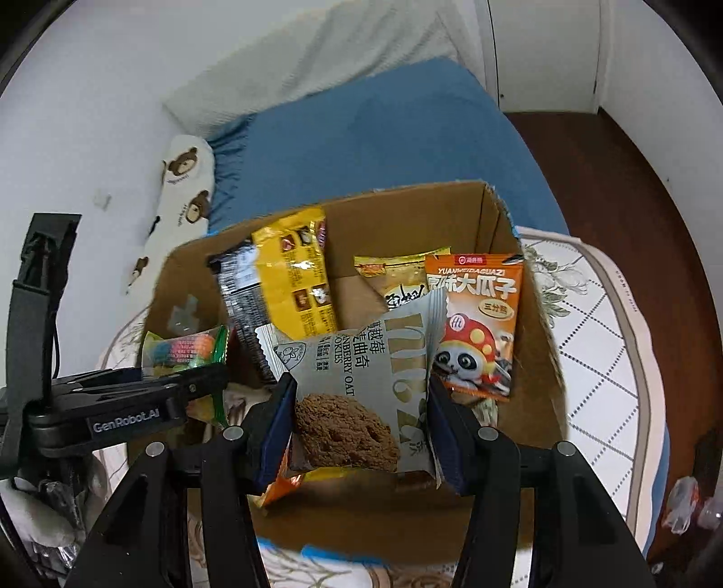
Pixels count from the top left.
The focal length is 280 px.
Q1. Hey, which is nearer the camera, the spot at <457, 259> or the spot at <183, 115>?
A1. That would be the spot at <457, 259>.

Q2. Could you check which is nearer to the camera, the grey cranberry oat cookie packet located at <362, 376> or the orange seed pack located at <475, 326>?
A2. It looks like the grey cranberry oat cookie packet is nearer.

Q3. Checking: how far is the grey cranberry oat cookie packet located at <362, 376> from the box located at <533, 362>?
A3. approx 11.6 centimetres

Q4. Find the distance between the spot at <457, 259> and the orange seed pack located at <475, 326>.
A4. About 4.9 centimetres, straight-line.

